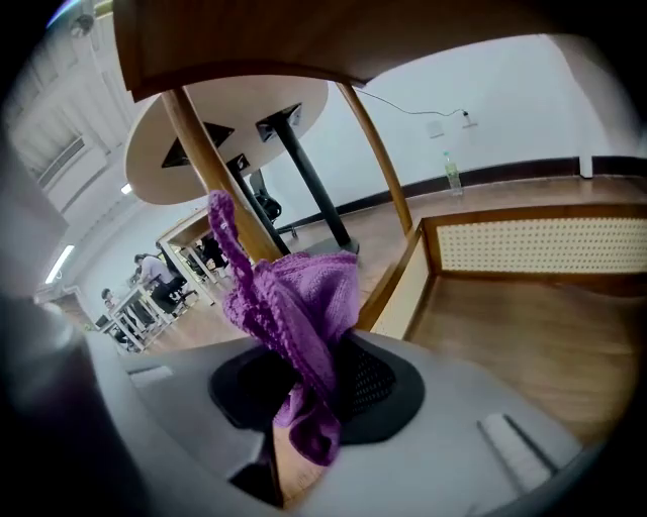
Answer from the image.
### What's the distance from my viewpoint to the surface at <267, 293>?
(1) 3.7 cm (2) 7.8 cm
2

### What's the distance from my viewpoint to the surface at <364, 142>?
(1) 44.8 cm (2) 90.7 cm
2

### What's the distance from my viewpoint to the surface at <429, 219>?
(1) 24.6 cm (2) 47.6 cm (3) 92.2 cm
1

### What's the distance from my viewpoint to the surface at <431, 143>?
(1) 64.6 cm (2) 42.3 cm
1

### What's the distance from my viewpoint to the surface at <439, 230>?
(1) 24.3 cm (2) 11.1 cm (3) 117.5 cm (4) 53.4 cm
1

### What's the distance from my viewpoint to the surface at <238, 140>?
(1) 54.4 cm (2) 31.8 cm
1

